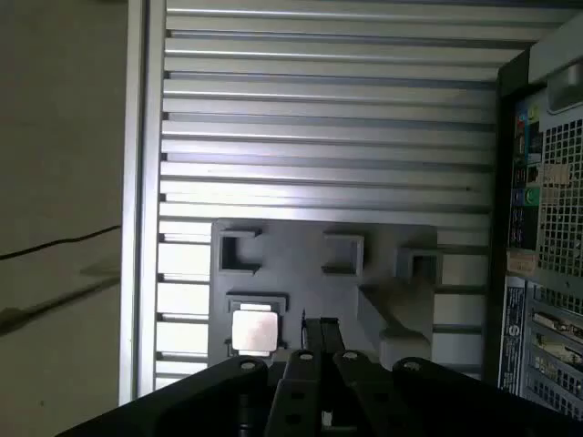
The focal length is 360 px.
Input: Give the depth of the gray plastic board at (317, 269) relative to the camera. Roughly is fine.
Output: ~346 mm
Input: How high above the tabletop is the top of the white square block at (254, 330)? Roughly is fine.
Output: ~23 mm
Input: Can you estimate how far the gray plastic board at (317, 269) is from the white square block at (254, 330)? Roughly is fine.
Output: ~82 mm
